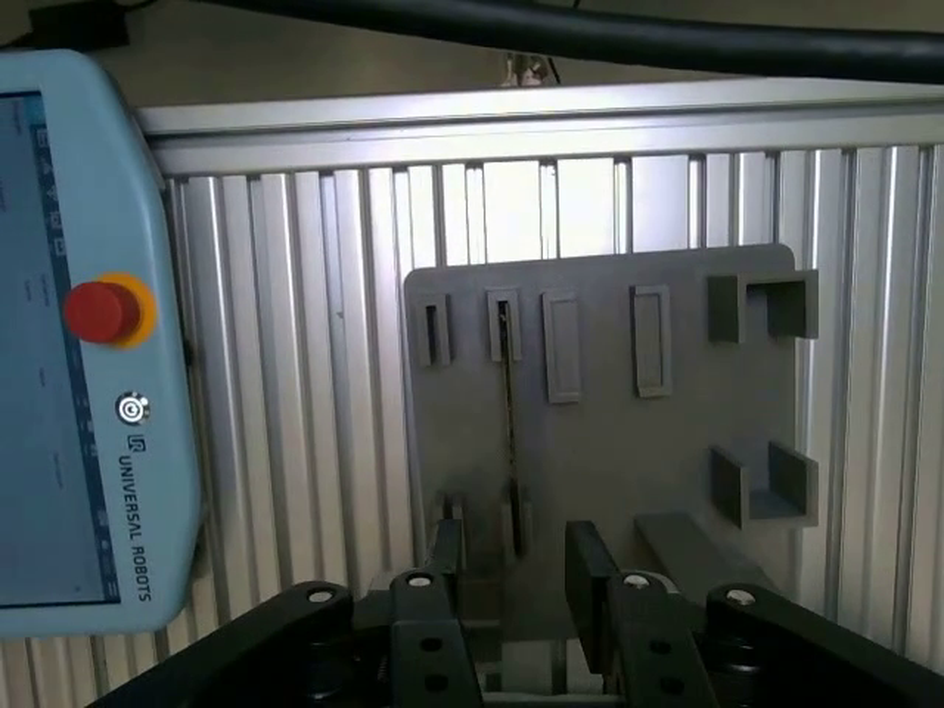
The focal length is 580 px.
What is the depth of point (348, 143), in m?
0.311
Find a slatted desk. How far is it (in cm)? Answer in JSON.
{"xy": [297, 370], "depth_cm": 32.5}
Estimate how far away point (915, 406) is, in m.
0.320
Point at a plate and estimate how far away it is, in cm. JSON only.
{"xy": [620, 456], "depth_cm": 31.9}
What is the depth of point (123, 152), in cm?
27.3
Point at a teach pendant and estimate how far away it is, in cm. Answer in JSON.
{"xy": [75, 441], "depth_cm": 29.6}
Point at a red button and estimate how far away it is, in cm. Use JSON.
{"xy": [99, 309], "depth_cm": 26.3}
